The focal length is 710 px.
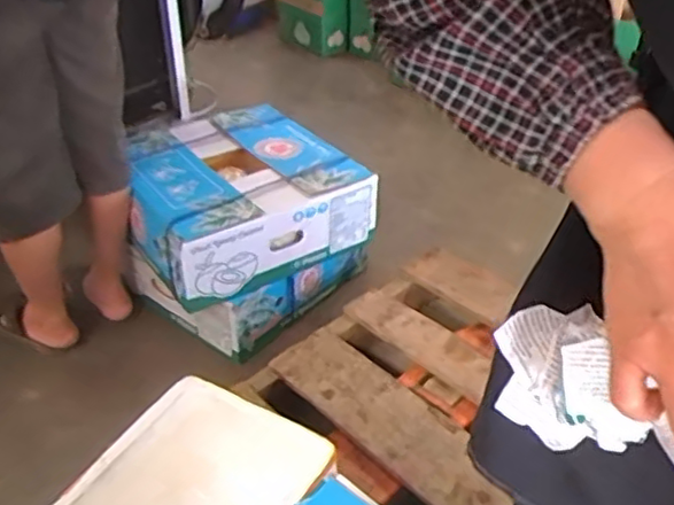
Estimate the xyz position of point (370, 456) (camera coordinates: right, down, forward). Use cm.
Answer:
(5.4, 33.2, 116.1)

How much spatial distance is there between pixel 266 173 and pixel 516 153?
3.505 ft

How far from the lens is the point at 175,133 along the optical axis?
1.533 metres

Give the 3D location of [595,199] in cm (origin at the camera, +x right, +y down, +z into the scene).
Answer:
(12.3, -2.5, 34.0)

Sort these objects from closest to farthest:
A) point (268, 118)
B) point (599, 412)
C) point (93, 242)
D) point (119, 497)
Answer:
1. point (599, 412)
2. point (119, 497)
3. point (93, 242)
4. point (268, 118)

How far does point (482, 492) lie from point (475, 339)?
36.6 centimetres

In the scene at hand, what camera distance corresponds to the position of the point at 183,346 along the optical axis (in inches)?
61.07

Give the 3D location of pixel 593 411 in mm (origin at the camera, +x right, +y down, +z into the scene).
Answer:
(157, 98, 438)

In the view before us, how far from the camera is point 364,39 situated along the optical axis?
2.656 m

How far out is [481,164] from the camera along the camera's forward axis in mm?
2053

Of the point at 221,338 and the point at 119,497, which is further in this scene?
the point at 221,338

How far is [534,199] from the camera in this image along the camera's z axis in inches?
76.25

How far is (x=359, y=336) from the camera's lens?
1.423 metres

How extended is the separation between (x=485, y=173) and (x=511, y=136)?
5.647 feet

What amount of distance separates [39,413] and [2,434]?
0.237 ft

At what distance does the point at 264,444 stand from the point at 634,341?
0.827m

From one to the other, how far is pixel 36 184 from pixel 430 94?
930mm

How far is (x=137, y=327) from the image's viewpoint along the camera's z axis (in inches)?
57.86

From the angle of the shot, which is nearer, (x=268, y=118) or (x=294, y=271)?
(x=294, y=271)

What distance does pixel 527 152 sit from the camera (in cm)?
34.8

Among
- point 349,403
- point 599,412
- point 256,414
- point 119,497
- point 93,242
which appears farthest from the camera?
point 93,242

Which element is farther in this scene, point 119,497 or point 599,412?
point 119,497

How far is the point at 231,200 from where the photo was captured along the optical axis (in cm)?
128.9
